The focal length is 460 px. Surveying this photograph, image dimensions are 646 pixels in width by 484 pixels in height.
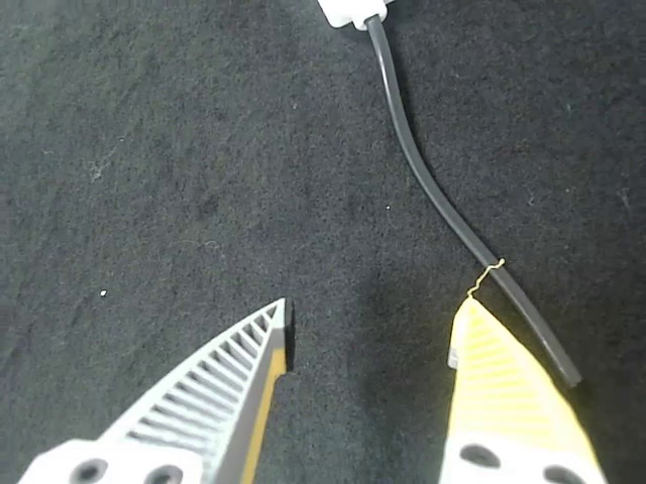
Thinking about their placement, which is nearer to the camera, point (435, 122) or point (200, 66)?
point (435, 122)

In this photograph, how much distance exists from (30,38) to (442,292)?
23.2 cm

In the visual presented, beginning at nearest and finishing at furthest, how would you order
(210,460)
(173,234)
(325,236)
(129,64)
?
1. (210,460)
2. (325,236)
3. (173,234)
4. (129,64)

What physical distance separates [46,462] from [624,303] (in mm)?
143

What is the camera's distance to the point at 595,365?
0.423 ft

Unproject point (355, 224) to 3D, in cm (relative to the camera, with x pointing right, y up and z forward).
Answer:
(1.5, 0.4, 15.9)

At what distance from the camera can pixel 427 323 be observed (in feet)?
0.477

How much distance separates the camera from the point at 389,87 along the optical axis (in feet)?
0.530

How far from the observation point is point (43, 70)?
22.2cm

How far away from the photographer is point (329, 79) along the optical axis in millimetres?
173

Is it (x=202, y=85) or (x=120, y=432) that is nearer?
(x=120, y=432)

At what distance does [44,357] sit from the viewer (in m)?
0.189

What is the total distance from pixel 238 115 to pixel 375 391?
11.5 cm

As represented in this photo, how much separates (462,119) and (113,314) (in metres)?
0.150

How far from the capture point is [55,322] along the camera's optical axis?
192mm

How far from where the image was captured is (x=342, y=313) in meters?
0.154

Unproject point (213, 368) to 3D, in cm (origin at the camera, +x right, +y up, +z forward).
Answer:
(-2.1, -2.9, 10.0)

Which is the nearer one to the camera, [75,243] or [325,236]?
[325,236]

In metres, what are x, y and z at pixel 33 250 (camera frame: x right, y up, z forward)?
(-0.122, -0.006, 0.203)

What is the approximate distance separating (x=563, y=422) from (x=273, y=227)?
11.5 cm

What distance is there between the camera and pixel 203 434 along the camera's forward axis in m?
0.083

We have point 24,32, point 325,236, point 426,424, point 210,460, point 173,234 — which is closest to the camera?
point 210,460

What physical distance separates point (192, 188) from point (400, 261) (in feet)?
0.288
